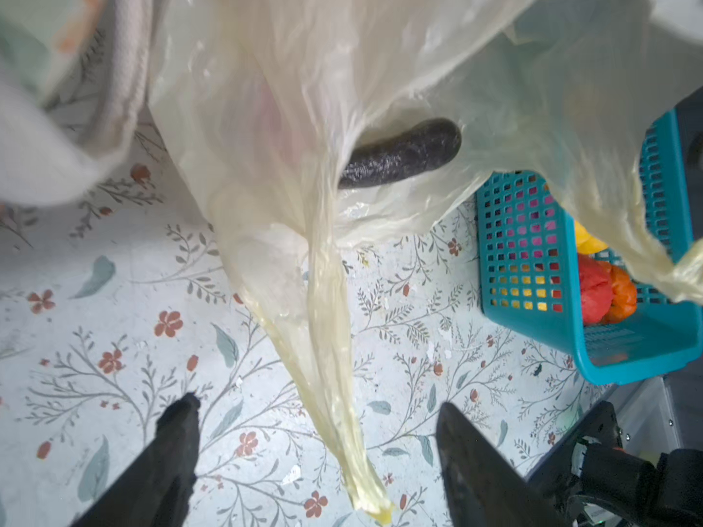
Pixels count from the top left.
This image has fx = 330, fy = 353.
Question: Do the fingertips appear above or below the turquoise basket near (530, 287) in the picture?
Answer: below

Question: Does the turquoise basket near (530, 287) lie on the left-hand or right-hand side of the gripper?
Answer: right

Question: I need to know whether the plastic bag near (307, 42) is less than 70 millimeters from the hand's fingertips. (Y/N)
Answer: N

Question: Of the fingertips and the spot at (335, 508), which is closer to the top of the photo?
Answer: the fingertips

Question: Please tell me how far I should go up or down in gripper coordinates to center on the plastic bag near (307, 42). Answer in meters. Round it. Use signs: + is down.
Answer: -0.09

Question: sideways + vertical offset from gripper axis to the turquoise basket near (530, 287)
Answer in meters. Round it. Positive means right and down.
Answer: 0.20, 0.08

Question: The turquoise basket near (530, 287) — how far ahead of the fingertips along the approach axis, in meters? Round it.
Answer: 0.18

